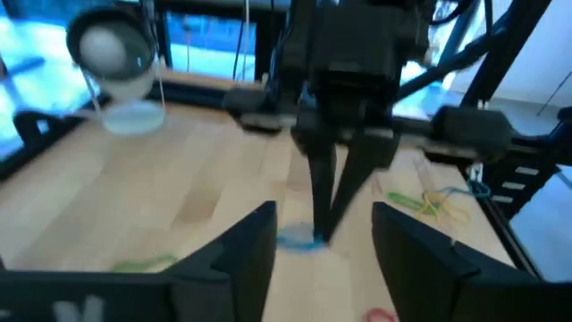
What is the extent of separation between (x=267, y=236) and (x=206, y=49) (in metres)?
2.91

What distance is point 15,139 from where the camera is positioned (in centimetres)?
44.7

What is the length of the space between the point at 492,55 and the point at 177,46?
2668 mm

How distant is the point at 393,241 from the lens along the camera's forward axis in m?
0.09

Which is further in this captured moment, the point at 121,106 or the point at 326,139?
the point at 121,106

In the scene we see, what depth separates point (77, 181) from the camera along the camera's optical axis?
0.41m

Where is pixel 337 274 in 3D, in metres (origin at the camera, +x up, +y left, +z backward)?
(-0.134, -0.060, -0.352)

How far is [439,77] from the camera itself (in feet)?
1.77

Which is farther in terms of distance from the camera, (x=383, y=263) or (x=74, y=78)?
(x=74, y=78)

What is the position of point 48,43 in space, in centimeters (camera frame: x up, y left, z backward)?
(112.0, 223.0, -266.2)

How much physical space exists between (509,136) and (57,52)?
3359 millimetres

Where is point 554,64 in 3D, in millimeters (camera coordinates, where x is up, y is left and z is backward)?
(948, -2547, -2744)

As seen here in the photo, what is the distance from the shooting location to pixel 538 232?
1632 millimetres

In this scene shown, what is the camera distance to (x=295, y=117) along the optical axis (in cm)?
21.2

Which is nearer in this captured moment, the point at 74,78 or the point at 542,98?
the point at 74,78

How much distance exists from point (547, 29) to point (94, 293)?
366.2cm

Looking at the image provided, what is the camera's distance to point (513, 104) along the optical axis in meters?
3.01

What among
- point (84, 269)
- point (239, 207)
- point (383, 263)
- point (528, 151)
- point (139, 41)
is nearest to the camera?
point (383, 263)

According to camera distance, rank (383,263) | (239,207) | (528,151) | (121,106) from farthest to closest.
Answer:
(528,151) > (121,106) > (239,207) > (383,263)

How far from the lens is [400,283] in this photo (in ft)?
0.27

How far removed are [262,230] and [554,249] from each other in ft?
6.90

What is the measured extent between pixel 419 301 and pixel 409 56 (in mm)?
128

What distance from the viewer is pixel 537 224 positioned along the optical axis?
1.69 m
